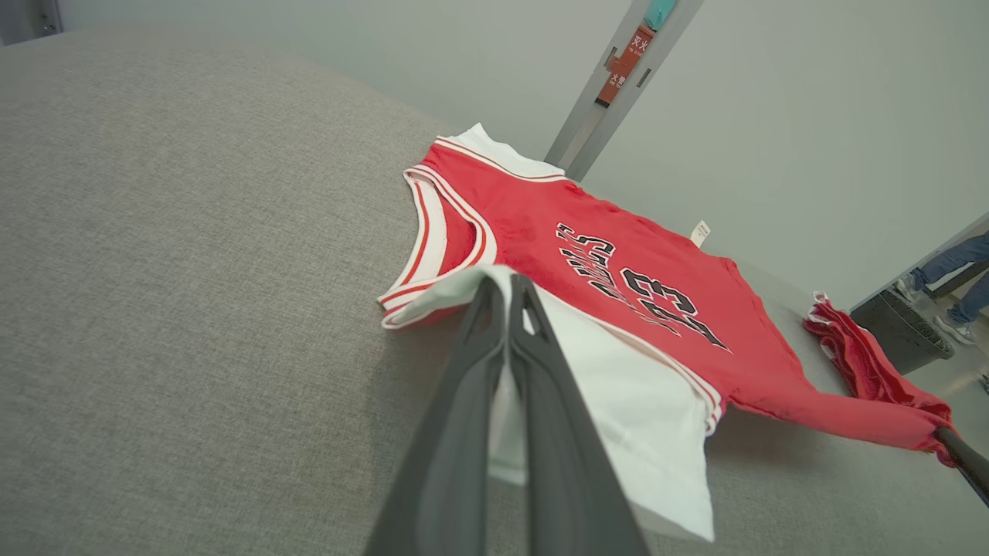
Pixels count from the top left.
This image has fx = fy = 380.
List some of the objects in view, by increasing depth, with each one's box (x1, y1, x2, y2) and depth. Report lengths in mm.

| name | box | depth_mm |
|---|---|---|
| folded red cloth | [804, 292, 954, 467] | 398 |
| dark gray trash bin | [851, 290, 954, 375] | 1017 |

